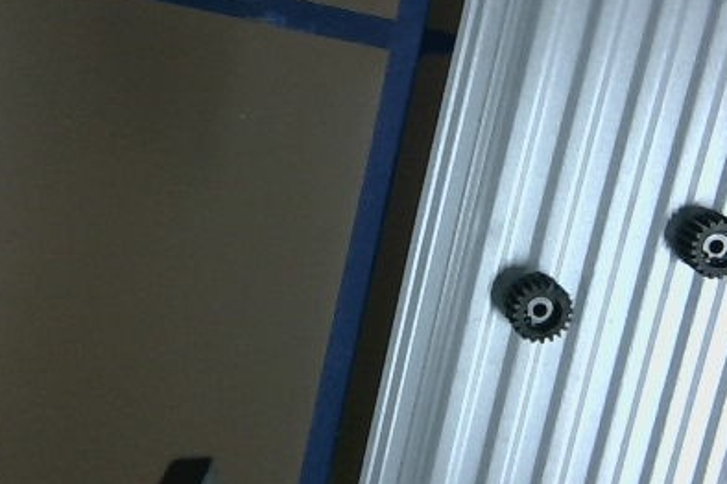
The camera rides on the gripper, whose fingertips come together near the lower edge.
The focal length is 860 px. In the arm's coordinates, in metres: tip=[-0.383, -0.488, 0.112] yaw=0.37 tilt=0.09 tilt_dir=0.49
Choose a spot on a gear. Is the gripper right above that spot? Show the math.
Gear: pixel (709, 241)
Where the gripper would land: (405, 301)
Error right in the image ≈ 0.103 m
Error up in the image ≈ 0.018 m
Image right, in the arm's axes = (cos(yaw), sin(yaw)) = (cos(0.37), sin(0.37)) = (0.932, 0.362)
Image up, in the arm's axes = (-sin(yaw), cos(yaw)) = (-0.362, 0.932)
Move = error right * image right + error up * image up = 0.103 * (0.932, 0.362) + 0.018 * (-0.362, 0.932) = (0.089, 0.054) m
New position = tip + move = (-0.383, -0.488) + (0.089, 0.054) = (-0.294, -0.434) m
Length of the move = sqrt(0.089^2 + 0.054^2) = 0.104 m
Lined up (within 0.02 m)? 0.104 >= 0.02, so no
